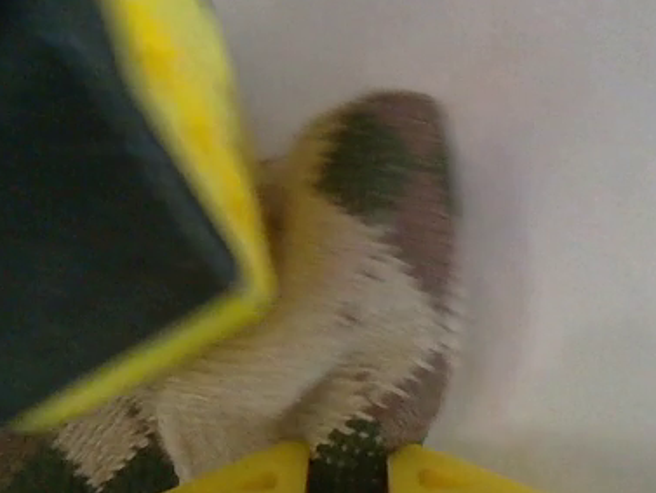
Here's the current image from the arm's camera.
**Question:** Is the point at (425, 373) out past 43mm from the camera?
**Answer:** Yep.

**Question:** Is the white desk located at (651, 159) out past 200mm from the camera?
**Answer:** Nope.

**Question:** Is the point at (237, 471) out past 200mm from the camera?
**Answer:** Nope.

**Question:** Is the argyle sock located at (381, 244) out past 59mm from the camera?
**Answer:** Yep.

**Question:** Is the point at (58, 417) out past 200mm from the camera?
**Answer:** Nope.

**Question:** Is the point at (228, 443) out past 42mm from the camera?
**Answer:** Yep.

